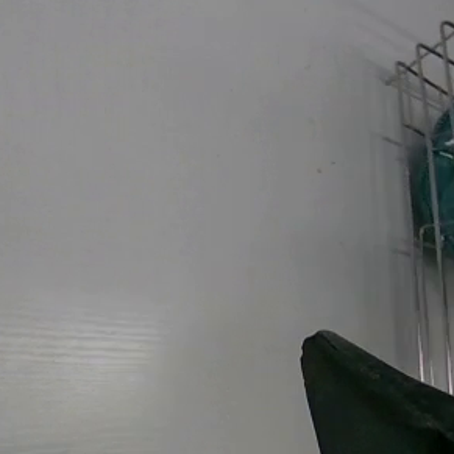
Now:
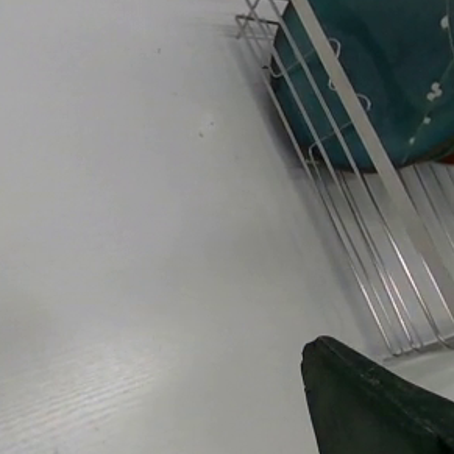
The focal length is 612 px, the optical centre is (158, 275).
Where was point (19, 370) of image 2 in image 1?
[60, 350]
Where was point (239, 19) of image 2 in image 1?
[399, 66]
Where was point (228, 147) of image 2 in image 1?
[344, 195]
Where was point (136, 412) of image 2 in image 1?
[160, 438]
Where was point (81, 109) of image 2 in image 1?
[218, 100]
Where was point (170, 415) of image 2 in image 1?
out of view
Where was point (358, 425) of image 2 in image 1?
on the gripper
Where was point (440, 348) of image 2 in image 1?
out of view
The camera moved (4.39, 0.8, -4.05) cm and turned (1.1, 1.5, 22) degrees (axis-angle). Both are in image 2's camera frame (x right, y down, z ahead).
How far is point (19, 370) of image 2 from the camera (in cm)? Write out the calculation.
In image 1: (60, 350)
Lens distortion: small
Without the rotation = (60, 350) rotated by (-1.1, -1.5, -22) degrees = (81, 397)
Disparity in x = 81 - 19 = 62 px
Pixels from centre = 81 - 158 = -77 px
Depth = (focal length * move right - pixels from centre * move ahead) / disparity = (612 * 4.39 - (-77) * (-4.05)) / 62 = (2686.68 - 311.85) / 62 = 2374.83 / 62 = 38.3 cm
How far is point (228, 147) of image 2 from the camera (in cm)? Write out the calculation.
In image 1: (344, 195)
Lens distortion: small
Without the rotation = (344, 195) rotated by (-1.1, -1.5, -22) degrees = (286, 147)
Disparity in x = 286 - 228 = 58 px
Pixels from centre = 286 - 158 = 128 px
Depth = (focal length * move right - pixels from centre * move ahead) / disparity = (612 * 4.39 - 128 * (-4.05)) / 58 = (2686.68 - (-518.4)) / 58 = 3205.08 / 58 = 55.3 cm
